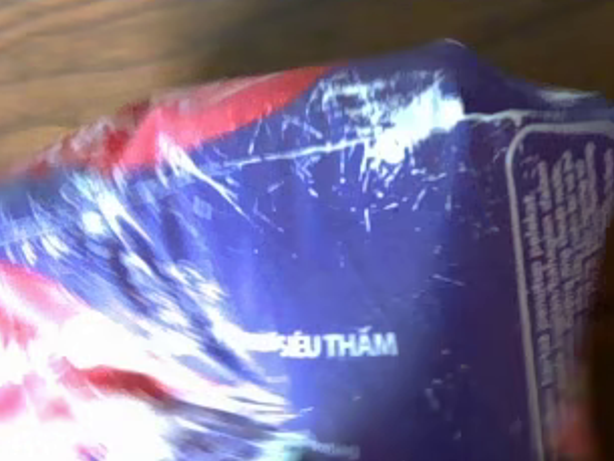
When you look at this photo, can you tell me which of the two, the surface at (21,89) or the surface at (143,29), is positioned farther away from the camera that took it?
the surface at (21,89)
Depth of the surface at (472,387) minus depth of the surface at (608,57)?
approximately -0.026m
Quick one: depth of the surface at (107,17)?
approximately 0.183m
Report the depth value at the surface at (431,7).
approximately 0.116m
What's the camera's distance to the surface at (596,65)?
approximately 0.098m
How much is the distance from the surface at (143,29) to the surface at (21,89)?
approximately 0.068m
